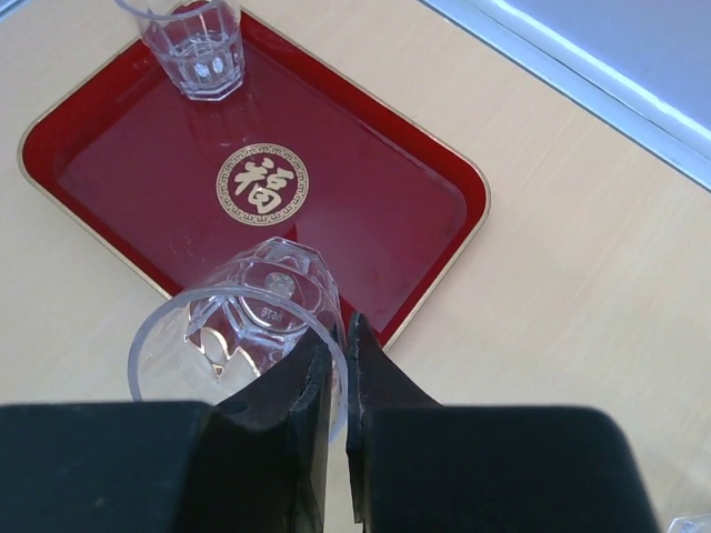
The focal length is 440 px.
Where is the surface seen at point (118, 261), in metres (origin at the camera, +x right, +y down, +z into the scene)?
(-0.136, -0.005, 0.248)

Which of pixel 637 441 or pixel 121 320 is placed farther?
pixel 121 320

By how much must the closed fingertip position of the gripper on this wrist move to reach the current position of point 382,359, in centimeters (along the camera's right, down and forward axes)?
(1.1, 0.2, -4.6)

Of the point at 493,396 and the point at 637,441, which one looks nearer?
the point at 637,441

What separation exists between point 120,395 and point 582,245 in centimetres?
27.6

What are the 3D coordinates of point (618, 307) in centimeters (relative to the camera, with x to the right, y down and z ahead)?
(15.3, 2.2, 25.6)

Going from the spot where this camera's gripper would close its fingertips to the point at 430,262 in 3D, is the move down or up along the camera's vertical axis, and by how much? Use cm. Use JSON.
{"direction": "up", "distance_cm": 2.3}

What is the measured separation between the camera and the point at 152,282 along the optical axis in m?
0.235

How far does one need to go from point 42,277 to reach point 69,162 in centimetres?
7.2

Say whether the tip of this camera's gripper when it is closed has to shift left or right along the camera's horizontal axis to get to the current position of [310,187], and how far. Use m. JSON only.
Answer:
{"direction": "left", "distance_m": 0.023}

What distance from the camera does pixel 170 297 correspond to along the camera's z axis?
234 mm

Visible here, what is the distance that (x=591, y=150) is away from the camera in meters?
0.289

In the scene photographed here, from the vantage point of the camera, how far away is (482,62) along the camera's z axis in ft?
1.007

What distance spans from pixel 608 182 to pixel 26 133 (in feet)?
1.161

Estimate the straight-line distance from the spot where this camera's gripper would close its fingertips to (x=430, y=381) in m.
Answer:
0.107

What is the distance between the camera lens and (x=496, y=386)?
0.781 ft

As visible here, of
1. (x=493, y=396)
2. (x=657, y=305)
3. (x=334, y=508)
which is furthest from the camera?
(x=657, y=305)

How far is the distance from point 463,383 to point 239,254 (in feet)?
0.471

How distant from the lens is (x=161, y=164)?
26.7cm

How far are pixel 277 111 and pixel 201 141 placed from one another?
52 millimetres

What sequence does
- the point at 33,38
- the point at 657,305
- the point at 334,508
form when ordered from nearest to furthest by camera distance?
the point at 334,508
the point at 657,305
the point at 33,38

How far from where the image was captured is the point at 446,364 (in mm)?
240

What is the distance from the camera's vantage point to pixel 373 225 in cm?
26.2

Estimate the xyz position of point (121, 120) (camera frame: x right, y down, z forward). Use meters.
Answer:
(-0.149, -0.094, 0.275)

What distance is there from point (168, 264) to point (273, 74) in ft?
0.473

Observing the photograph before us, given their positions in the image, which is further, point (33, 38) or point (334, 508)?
point (33, 38)

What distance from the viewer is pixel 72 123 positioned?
26.6 centimetres
